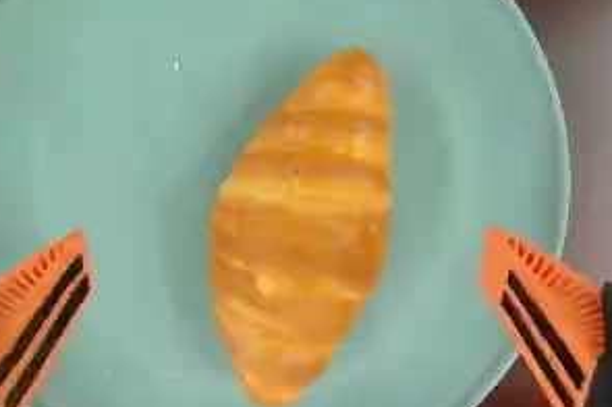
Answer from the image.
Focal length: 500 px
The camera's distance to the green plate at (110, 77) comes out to 8.0 inches.
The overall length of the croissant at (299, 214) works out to 4.7 inches.
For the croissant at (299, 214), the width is 2.5 inches.
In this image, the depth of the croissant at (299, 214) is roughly 6.7 inches.
